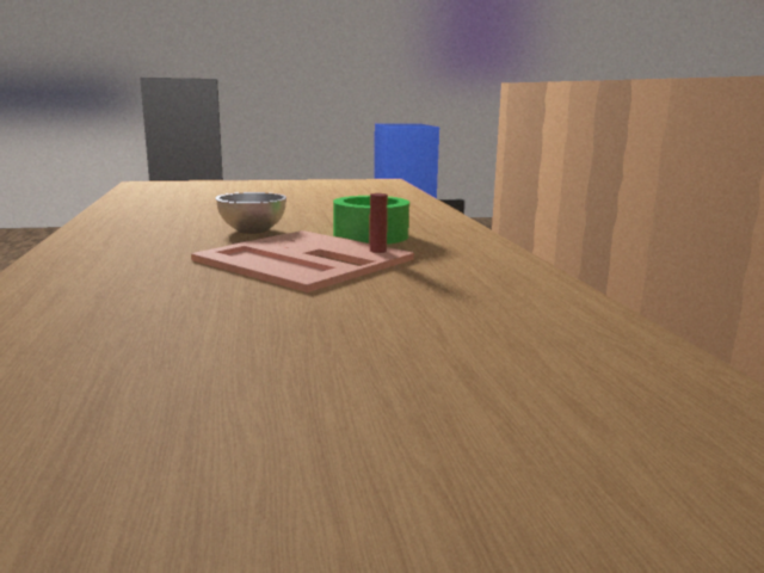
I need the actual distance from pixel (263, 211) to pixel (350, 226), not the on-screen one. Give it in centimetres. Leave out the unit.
11.9
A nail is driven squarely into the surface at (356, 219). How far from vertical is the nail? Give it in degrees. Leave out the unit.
90
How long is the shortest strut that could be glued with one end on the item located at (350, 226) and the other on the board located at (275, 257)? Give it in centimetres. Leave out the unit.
1.2
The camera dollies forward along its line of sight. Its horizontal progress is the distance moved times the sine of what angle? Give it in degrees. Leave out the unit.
73
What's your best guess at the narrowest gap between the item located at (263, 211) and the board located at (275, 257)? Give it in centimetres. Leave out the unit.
3.5
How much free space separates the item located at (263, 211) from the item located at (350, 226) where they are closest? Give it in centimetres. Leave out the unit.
6.8
